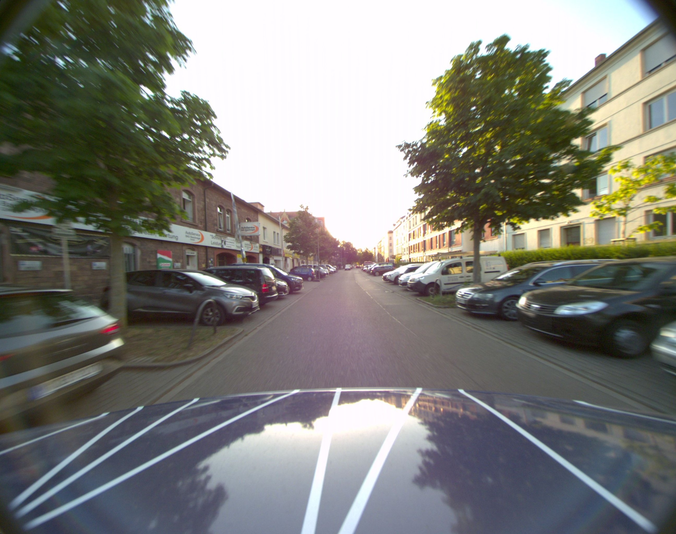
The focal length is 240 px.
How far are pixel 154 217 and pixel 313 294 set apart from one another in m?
10.5

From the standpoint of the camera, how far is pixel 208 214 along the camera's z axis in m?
17.4

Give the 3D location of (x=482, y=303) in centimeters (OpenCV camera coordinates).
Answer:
(387, 91, 642)

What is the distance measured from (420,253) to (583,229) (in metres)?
40.4

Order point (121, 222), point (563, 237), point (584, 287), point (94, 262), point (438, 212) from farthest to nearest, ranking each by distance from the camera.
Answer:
point (563, 237), point (94, 262), point (438, 212), point (584, 287), point (121, 222)

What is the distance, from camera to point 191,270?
1589cm

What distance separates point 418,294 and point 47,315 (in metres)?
11.1

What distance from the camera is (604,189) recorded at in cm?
1750

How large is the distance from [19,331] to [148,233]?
3.89 m

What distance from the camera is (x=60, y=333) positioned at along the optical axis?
2.68m

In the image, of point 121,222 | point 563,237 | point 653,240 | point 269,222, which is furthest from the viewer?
point 269,222

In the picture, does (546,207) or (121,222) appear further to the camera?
(546,207)

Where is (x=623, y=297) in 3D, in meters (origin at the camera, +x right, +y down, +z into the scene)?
(4.75, 0.47, 3.97)

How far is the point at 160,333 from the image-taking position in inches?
238

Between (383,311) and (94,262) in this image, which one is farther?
(94,262)

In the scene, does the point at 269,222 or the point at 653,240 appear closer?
the point at 653,240

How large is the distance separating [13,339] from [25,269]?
8694 mm

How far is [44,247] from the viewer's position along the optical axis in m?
8.10

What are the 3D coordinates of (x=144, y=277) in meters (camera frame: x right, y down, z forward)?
(-5.31, 0.20, 6.46)

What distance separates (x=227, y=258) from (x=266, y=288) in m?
14.6

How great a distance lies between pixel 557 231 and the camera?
18.8 m

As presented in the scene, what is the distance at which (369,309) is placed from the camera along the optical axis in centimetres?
916

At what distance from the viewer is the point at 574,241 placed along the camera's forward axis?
18.3m
